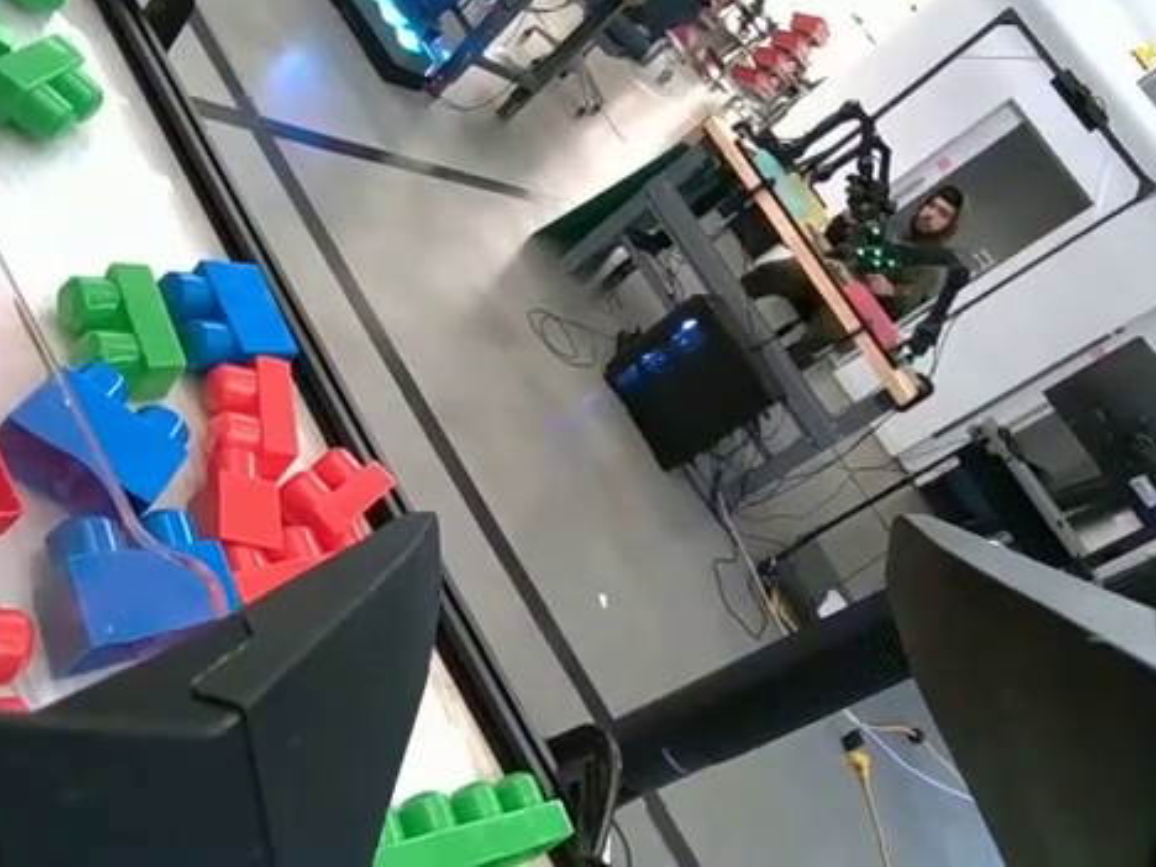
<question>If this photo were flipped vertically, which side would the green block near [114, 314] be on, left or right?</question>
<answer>left</answer>
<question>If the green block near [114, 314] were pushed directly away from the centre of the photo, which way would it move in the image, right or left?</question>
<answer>left</answer>
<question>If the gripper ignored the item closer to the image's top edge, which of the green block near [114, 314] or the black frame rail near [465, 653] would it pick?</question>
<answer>the black frame rail</answer>
